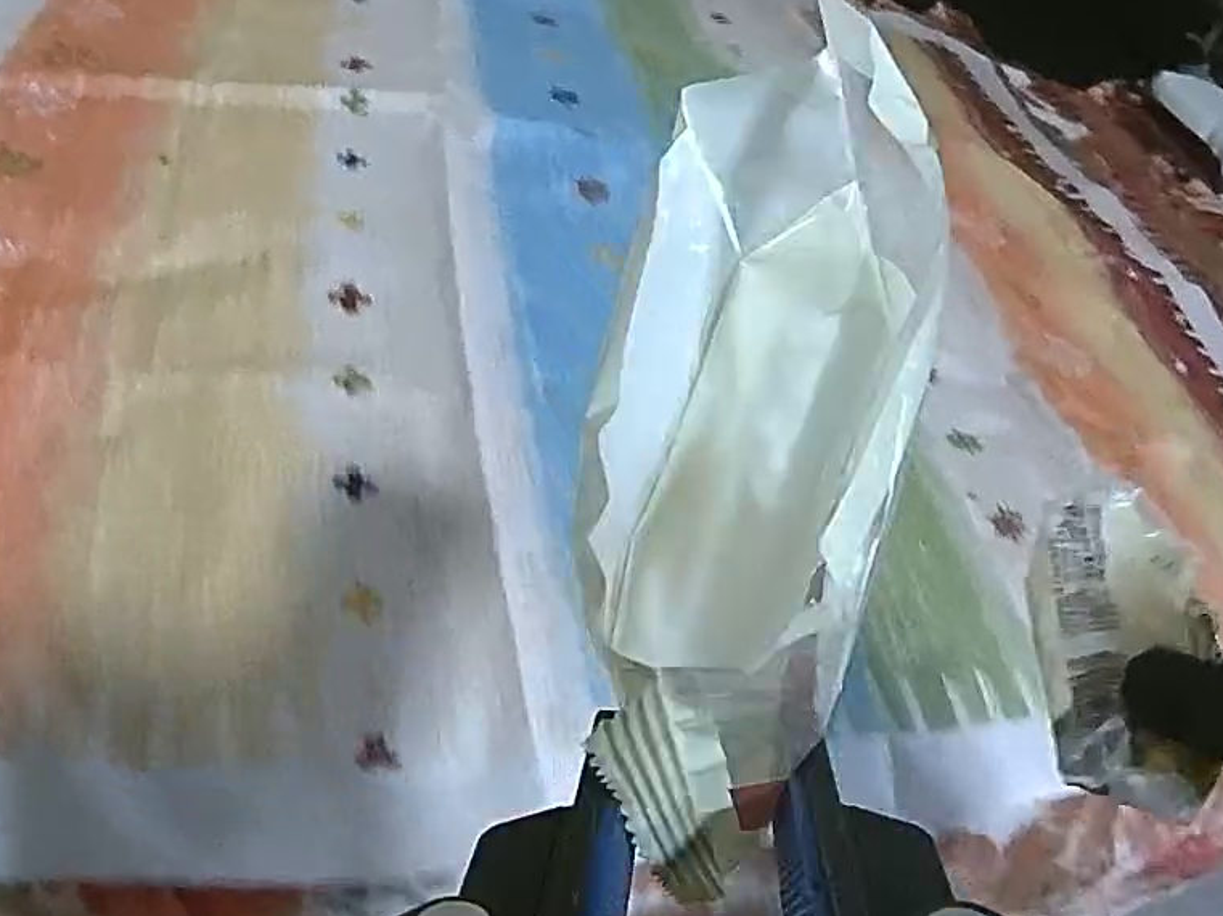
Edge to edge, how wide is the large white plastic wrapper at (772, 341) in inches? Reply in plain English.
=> Best guess: 1.4 inches.
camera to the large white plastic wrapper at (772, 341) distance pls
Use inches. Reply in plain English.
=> Depth: 4.2 inches.
